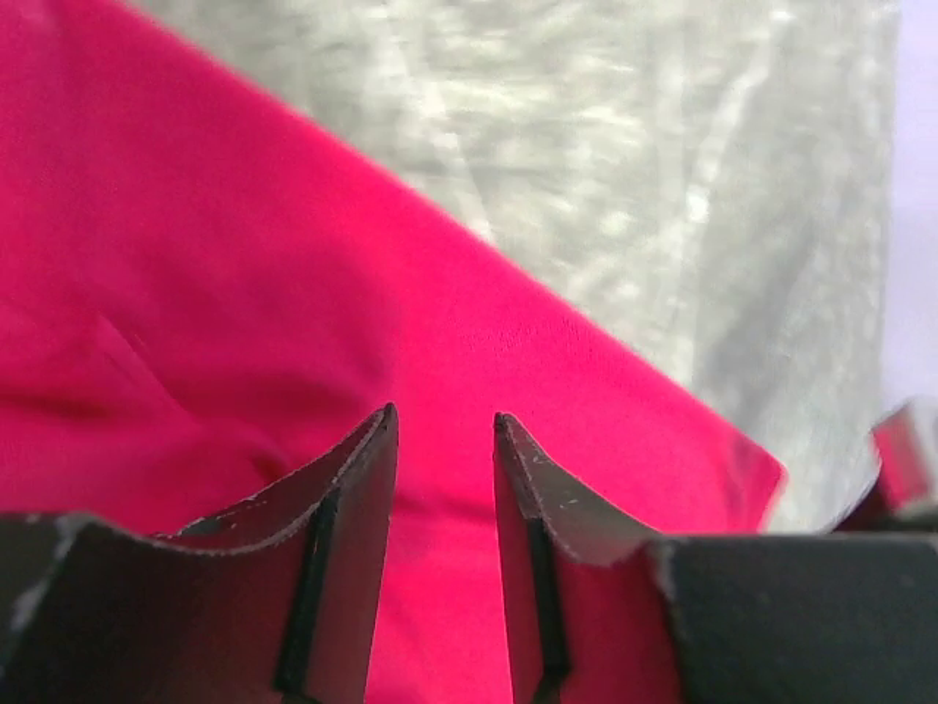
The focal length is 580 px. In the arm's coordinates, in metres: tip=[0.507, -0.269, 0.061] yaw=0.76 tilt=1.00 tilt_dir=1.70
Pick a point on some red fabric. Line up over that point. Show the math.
Red fabric: pixel (220, 294)
Where the gripper would land: (362, 399)
Gap right in the image ≈ -0.043 m
Gap up in the image ≈ 0.034 m
Image right, in the arm's axes = (cos(yaw), sin(yaw)) = (cos(0.76), sin(0.76)) = (0.725, 0.689)
Image up, in the arm's axes = (-sin(yaw), cos(yaw)) = (-0.689, 0.725)
Move = gap right * image right + gap up * image up = -0.043 * (0.725, 0.689) + 0.034 * (-0.689, 0.725) = (-0.055, -0.005) m
New position = tip + move = (0.507, -0.269) + (-0.055, -0.005) = (0.452, -0.274) m
Distance to move = sqrt((-0.055)^2 + (-0.005)^2) = 0.055 m
Lined up before the move (within 0.02 m)? 0.055 >= 0.02, so no
